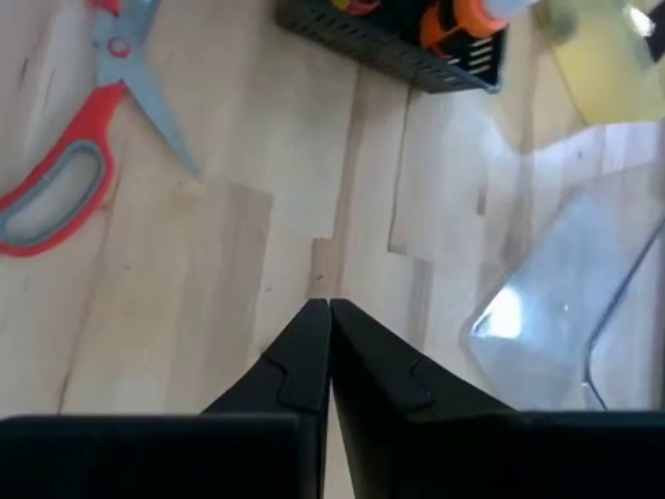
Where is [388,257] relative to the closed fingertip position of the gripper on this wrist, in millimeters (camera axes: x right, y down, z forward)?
(36, -13, 204)

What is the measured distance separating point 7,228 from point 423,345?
0.865 feet

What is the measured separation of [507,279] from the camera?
1.220 feet

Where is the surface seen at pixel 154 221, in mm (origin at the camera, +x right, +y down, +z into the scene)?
(-96, -15, 235)

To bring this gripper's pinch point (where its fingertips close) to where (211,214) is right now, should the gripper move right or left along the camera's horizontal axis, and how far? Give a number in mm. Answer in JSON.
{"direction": "left", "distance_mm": 70}

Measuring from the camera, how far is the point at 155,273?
9.26 inches

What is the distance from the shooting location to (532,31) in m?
0.40

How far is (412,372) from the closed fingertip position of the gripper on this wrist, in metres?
0.04

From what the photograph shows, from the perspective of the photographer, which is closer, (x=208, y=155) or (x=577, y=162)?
(x=208, y=155)

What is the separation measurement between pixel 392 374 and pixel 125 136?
213 millimetres

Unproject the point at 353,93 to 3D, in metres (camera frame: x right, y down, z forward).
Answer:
(0.014, -0.104, 0.303)

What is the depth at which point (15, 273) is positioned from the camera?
20.2cm

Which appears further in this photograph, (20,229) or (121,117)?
(121,117)

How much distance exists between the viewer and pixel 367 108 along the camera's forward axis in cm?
30.8

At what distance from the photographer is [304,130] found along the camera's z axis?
0.928 ft

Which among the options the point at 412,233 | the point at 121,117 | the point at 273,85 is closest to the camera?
the point at 121,117

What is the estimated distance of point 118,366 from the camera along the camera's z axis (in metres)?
0.22

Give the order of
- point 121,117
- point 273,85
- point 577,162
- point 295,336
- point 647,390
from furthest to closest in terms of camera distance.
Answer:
point 647,390 → point 577,162 → point 273,85 → point 121,117 → point 295,336

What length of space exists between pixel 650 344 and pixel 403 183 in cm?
33.7

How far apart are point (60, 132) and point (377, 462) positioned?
0.22 metres

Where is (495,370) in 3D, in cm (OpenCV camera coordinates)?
(12.6, 9.4, 36.2)

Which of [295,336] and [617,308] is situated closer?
[295,336]

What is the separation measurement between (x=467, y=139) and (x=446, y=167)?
3.2 cm

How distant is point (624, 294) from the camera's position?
1.481 ft

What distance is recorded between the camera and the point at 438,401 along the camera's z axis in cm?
6.3

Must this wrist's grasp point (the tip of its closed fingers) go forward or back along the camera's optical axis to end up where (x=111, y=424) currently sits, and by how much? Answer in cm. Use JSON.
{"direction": "back", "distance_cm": 7.6}

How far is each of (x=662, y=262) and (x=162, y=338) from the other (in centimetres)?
50.3
